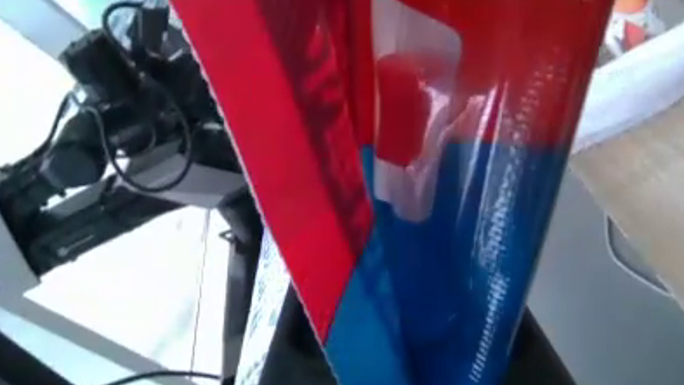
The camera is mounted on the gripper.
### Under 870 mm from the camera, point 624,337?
no

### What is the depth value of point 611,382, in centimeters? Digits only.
115.2

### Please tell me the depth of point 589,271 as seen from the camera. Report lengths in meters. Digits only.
1.363

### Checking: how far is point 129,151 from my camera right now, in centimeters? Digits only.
55.5

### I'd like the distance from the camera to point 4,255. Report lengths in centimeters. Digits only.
60.0

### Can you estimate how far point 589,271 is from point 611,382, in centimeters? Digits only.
29.4

